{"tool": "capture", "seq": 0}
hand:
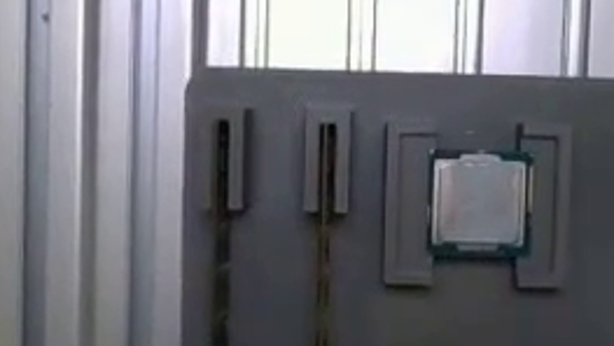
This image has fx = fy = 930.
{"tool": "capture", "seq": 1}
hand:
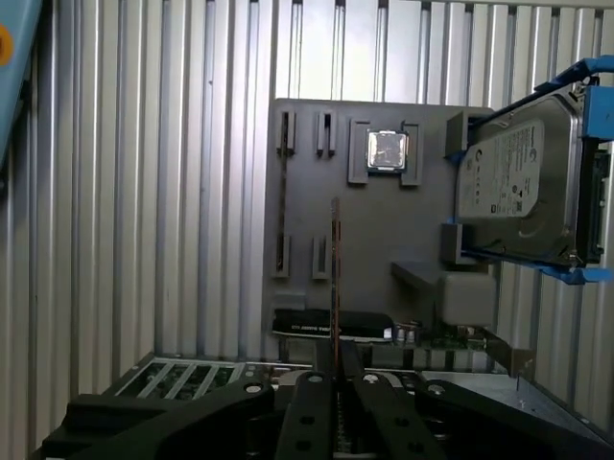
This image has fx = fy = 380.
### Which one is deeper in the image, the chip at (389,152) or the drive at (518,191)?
The chip.

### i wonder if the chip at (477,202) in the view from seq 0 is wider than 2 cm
Yep.

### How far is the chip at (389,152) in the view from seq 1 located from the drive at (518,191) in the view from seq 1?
11.6 cm.

